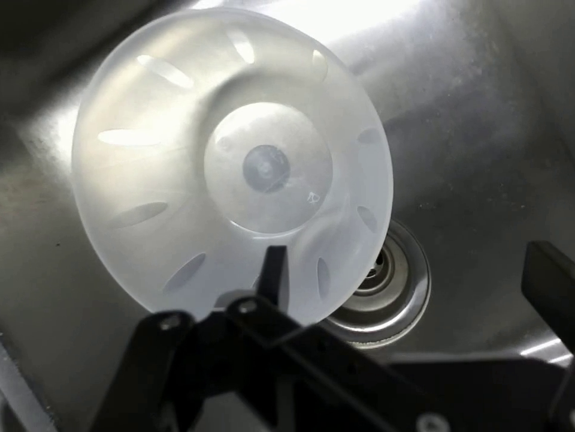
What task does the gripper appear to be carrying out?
The gripper appears to be reaching for or handling a translucent plastic bowl-like item in a sink.
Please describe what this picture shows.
The picture shows a round, translucent plastic bowl-like object in a metal sink beside a drain, with parts of a black gripper in the foreground.
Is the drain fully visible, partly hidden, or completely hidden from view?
Partly hidden
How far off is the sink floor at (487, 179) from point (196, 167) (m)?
0.205 m
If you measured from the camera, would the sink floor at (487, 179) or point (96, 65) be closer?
the sink floor at (487, 179)
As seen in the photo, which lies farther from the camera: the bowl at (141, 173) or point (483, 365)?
the bowl at (141, 173)
